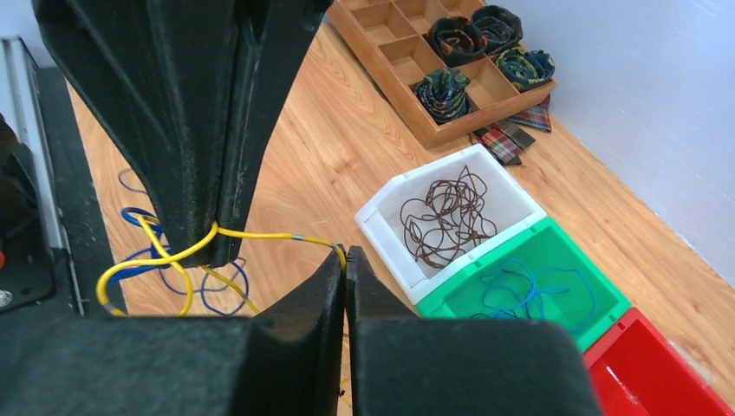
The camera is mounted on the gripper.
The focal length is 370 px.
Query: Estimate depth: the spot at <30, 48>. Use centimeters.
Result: 52.7
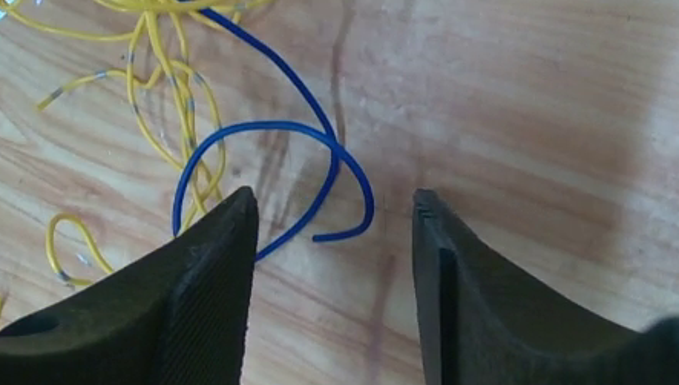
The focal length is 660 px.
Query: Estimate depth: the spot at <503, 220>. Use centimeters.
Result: 14.7
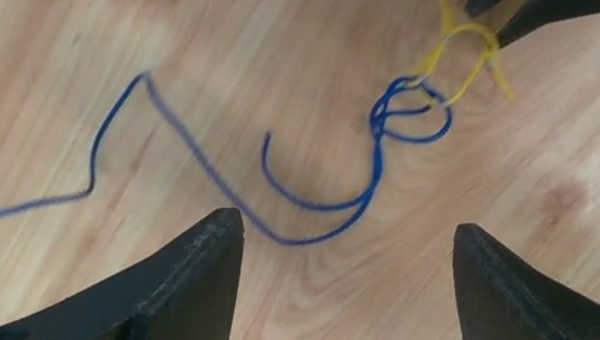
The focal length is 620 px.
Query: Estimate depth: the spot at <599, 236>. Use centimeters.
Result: 21.1
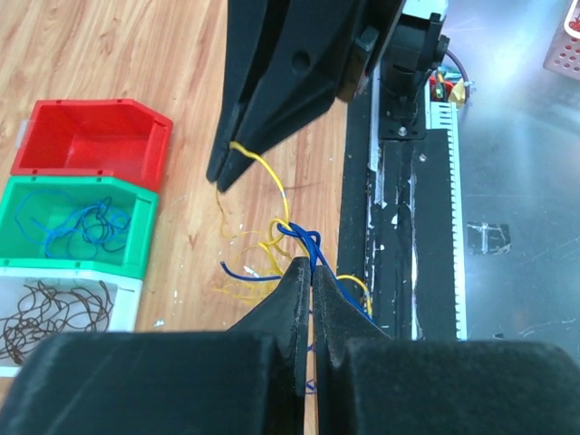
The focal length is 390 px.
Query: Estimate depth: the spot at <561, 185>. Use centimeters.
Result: 53.0
